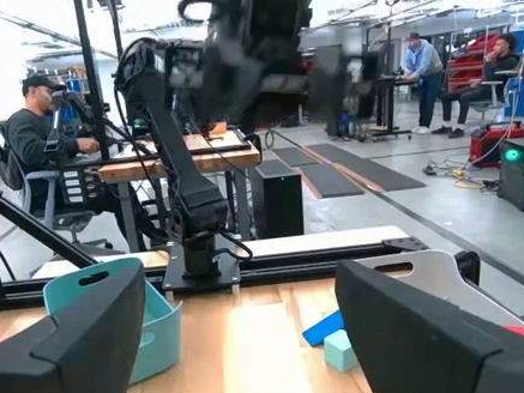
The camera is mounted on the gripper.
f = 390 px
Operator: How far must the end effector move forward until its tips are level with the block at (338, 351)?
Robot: 25 cm
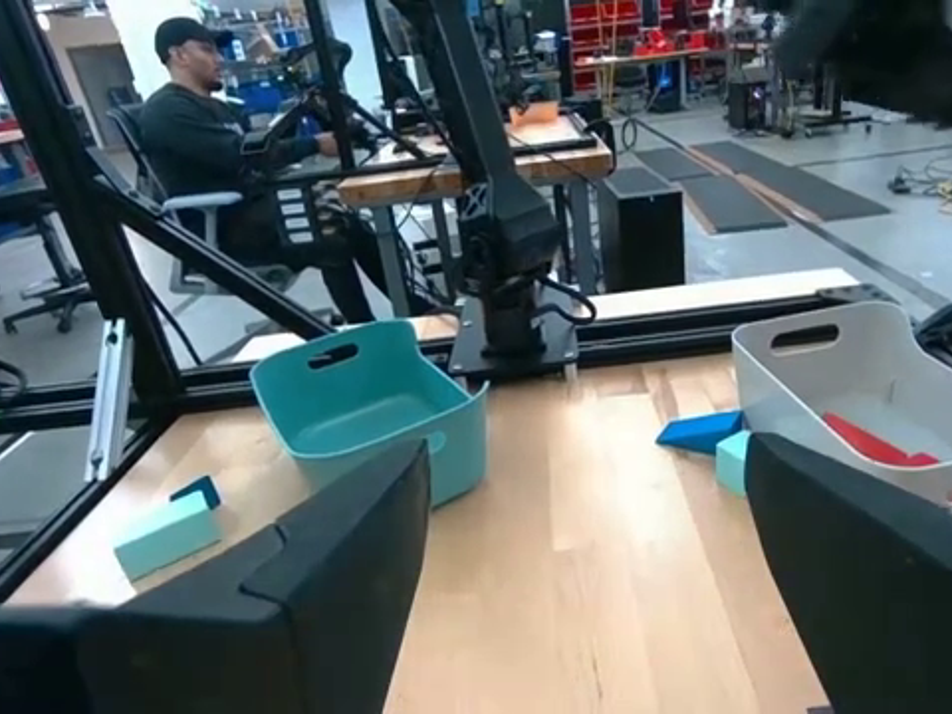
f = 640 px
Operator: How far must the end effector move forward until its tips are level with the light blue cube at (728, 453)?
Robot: 29 cm
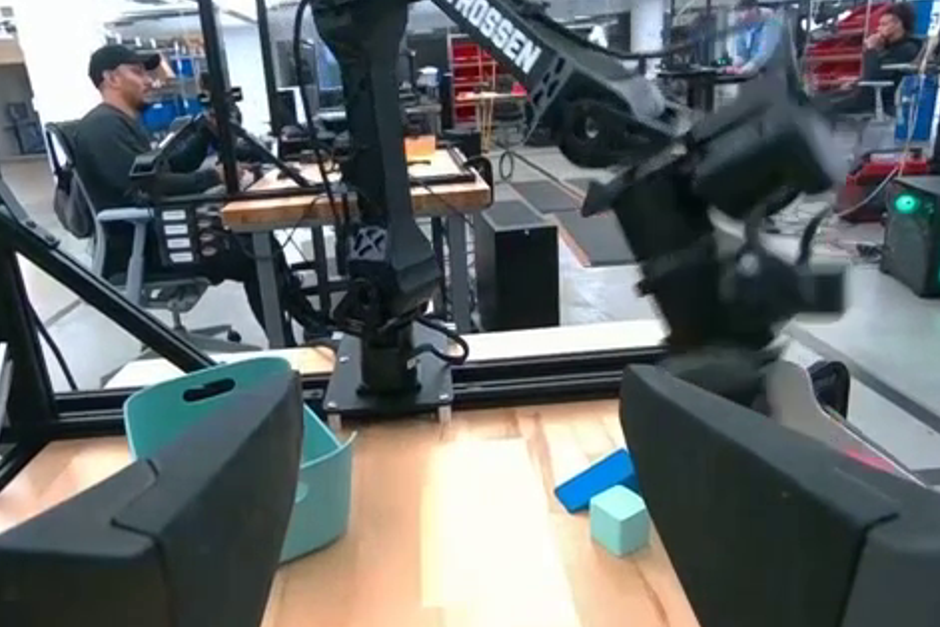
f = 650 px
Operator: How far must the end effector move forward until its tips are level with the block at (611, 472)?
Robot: 31 cm
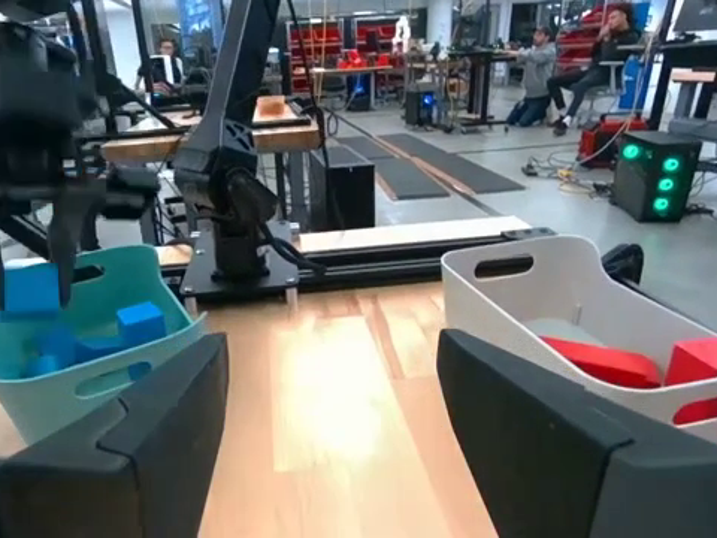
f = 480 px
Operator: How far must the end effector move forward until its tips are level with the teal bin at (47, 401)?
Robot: 15 cm
